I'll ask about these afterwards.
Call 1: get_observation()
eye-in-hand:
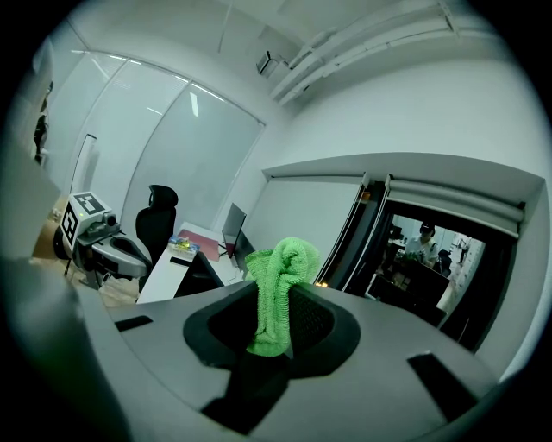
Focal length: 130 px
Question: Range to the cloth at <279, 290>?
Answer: 9.4 cm.

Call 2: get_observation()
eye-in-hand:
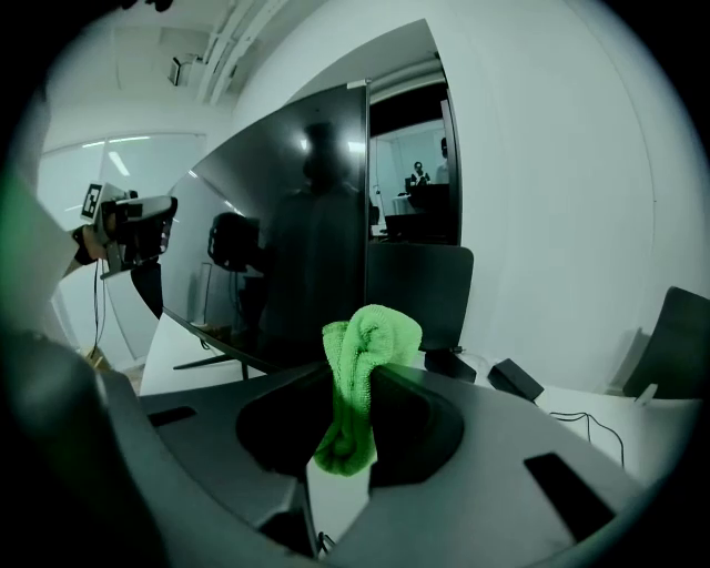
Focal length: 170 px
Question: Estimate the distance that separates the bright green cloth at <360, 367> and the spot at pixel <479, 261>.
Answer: 36.2 cm.

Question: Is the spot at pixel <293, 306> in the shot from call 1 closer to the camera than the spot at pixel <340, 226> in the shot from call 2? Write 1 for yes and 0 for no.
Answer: 1

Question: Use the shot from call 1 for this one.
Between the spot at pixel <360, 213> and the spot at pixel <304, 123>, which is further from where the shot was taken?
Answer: The spot at pixel <304, 123>.

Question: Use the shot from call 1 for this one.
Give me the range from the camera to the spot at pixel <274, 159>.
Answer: 148.7 cm.

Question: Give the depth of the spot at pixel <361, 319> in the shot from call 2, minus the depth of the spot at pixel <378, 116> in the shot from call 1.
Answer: -43.3 cm.

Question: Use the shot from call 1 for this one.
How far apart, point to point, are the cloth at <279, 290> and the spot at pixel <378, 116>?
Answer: 97.0 cm.

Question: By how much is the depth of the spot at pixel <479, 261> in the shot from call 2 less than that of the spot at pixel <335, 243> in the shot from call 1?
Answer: 36.4 cm.

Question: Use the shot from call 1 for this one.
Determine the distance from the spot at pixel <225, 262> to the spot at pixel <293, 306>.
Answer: 108.4 cm.

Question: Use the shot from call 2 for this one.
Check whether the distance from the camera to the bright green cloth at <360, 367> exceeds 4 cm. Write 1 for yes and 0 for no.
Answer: 1

